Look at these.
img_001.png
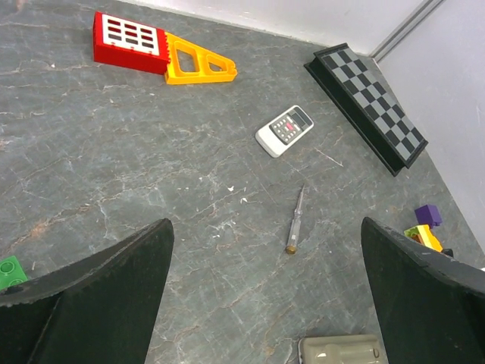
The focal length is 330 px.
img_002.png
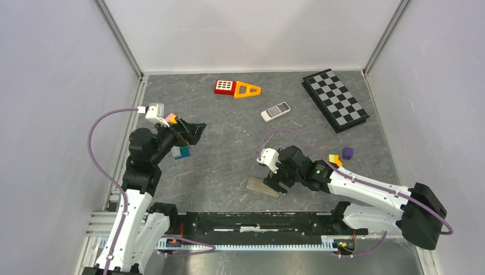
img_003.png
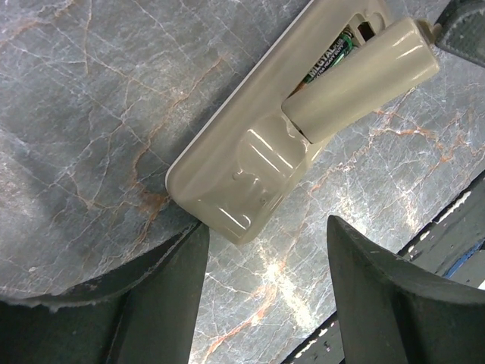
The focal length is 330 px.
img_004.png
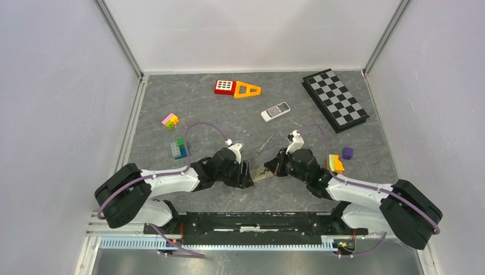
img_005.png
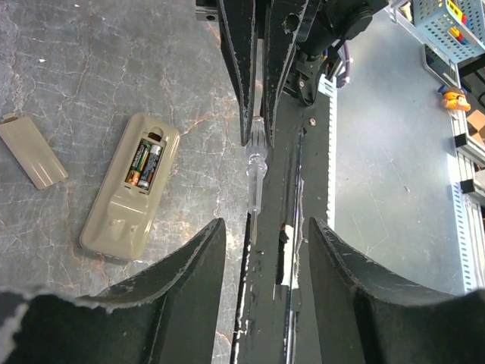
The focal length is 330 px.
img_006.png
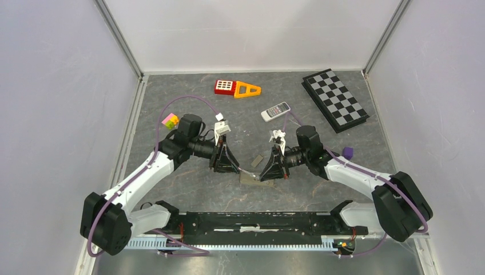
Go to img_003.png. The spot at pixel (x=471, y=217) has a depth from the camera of 27 cm.
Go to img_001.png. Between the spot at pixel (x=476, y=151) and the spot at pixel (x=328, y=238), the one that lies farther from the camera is the spot at pixel (x=476, y=151).
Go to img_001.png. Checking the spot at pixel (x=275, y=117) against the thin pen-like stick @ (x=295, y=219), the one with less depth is the thin pen-like stick @ (x=295, y=219).
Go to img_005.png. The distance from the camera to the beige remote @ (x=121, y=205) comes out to 28 cm.
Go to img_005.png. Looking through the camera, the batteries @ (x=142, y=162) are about 30 cm away.
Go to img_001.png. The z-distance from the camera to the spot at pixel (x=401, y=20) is 84 cm.
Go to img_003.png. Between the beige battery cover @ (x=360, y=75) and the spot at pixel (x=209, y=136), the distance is 6 cm.
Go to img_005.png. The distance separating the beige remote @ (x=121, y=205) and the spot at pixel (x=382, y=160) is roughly 42 cm.
